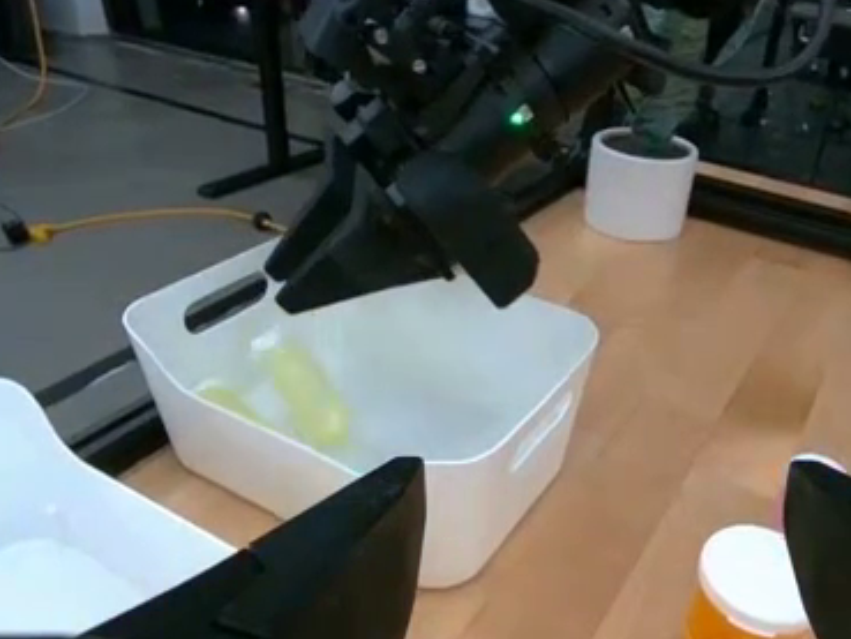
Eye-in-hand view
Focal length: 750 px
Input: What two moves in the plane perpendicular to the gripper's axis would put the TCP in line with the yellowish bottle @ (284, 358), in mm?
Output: Left 158 mm, down 84 mm.
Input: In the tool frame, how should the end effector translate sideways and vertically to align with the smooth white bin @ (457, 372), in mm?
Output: Left 58 mm, down 91 mm.
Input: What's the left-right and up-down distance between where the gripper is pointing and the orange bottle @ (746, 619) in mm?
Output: Right 58 mm, down 108 mm.
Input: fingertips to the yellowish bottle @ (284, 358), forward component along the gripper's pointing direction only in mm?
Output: ~308 mm.
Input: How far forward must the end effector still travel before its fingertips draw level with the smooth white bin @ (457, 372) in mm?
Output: ~303 mm.
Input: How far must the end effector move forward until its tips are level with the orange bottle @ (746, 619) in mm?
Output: ~109 mm.
